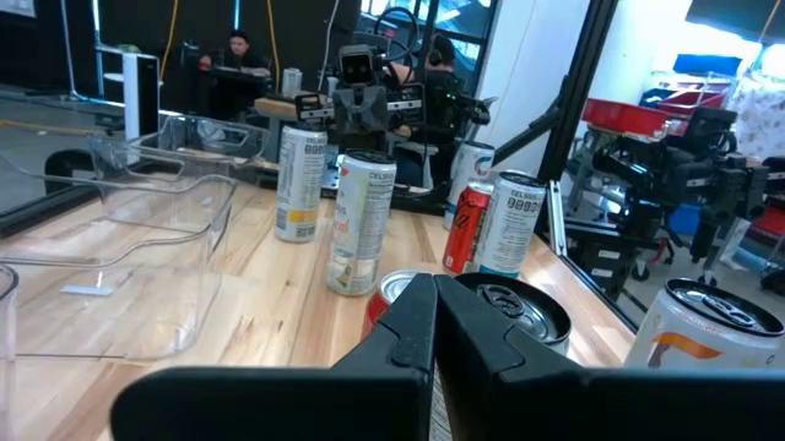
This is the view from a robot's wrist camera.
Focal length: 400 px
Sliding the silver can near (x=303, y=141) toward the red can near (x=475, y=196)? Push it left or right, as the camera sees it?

right

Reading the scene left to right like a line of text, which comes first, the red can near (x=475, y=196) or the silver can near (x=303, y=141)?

the silver can

